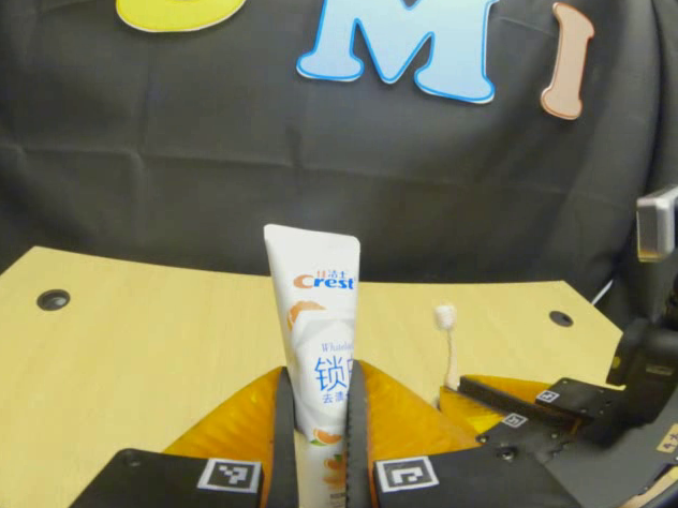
Where along the depth axis is the tabletop located at 84,361, counting from the camera? Use centimetres. A rough figure will do.

34

What's the distance from my viewpoint to the toothpaste located at 313,329? Use centimetres. A rough figure will do.

11

Say the depth of pixel 404,58. Use centimetres. A rough figure will do.

60

